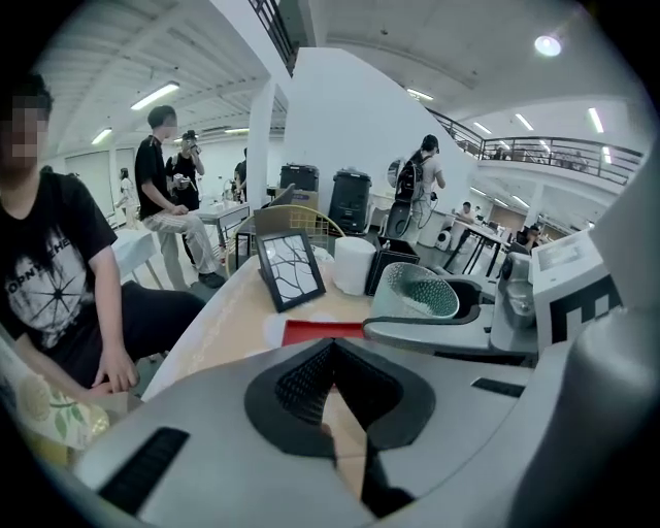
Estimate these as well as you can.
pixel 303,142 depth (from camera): 2238 mm
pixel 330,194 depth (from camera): 2649 mm
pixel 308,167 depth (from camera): 2003 mm
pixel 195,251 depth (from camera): 974 mm
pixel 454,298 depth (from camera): 123 mm
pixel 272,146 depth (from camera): 3230 mm
